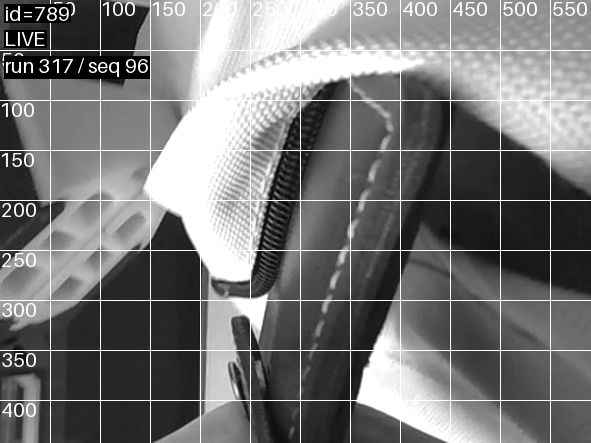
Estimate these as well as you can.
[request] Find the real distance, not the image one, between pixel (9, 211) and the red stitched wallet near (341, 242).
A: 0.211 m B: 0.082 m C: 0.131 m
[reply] B
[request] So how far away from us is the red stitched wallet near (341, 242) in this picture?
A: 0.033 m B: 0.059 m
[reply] B
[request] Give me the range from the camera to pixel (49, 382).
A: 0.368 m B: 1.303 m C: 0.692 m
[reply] C
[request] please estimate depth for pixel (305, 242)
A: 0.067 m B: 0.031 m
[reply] A
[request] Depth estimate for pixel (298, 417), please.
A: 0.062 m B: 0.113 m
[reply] A
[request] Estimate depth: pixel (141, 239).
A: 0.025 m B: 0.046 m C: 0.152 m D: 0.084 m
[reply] C
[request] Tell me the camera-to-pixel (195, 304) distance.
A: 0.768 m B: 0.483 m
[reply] A
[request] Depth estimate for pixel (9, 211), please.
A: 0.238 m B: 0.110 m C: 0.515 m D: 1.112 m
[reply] B
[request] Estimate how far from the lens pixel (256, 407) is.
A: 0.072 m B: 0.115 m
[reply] A
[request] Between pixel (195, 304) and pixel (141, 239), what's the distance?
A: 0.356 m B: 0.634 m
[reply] B
